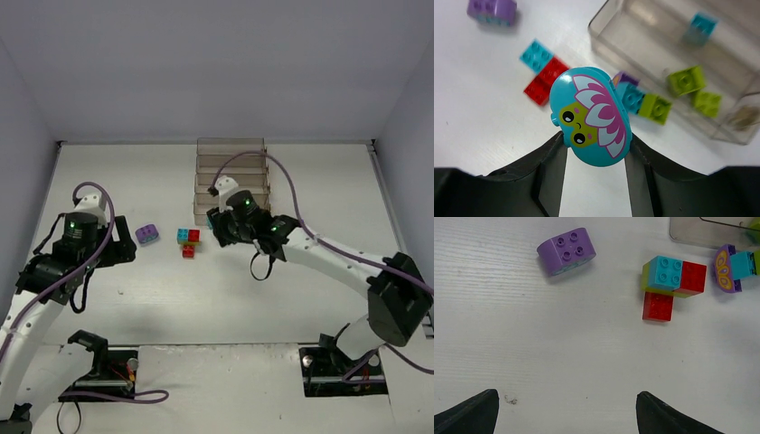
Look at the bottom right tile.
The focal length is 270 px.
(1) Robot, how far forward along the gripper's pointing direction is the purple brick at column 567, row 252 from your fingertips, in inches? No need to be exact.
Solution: about 8 inches
